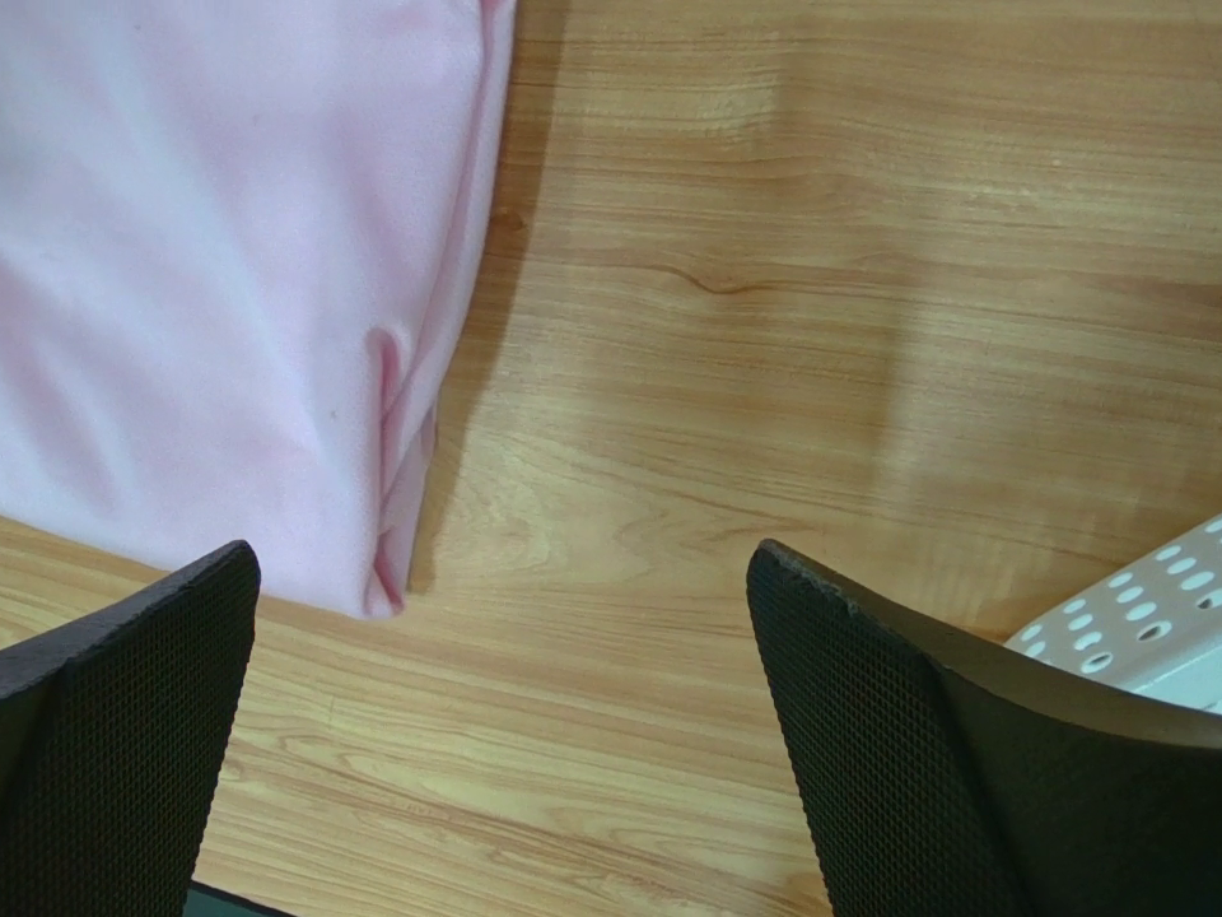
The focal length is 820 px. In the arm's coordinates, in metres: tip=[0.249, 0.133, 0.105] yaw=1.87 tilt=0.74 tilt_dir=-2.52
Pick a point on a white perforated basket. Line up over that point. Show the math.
White perforated basket: at (1202, 628)
Going straight down, the gripper lands at: (604, 457)
Offset right in the picture ≈ 0.118 m
Offset up in the picture ≈ -0.011 m
Picture right, in the arm's axes = (cos(yaw), sin(yaw)) = (cos(1.87), sin(1.87)) = (-0.295, 0.956)
Picture up, in the arm's axes = (-sin(yaw), cos(yaw)) = (-0.956, -0.295)
Move = offset right × picture right + offset up × picture up = 0.118 × (-0.295, 0.956) + (-0.011) × (-0.956, -0.295) = (-0.024, 0.116) m
Goal = tip + move = (0.249, 0.133) + (-0.024, 0.116) = (0.225, 0.249) m
Distance to move = √((-0.024)² + 0.116²) = 0.118 m
Lined up already (within 0.02 m)? 0.118 ≥ 0.02, so no
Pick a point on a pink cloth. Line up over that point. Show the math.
Pink cloth: at (116, 310)
Going straight down, the gripper lands at: (604, 457)
Offset right in the picture ≈ -0.161 m
Offset up in the picture ≈ 0.044 m
Picture right, in the arm's axes = (cos(yaw), sin(yaw)) = (cos(1.87), sin(1.87)) = (-0.295, 0.956)
Picture up, in the arm's axes = (-sin(yaw), cos(yaw)) = (-0.956, -0.295)
Move = offset right × picture right + offset up × picture up = -0.161 × (-0.295, 0.956) + 0.044 × (-0.956, -0.295) = (0.005, -0.167) m
Goal = tip + move = (0.249, 0.133) + (0.005, -0.167) = (0.254, -0.034) m
Distance to move = √(0.005² + (-0.167)²) = 0.167 m
Lined up already (within 0.02 m)? 0.167 ≥ 0.02, so no
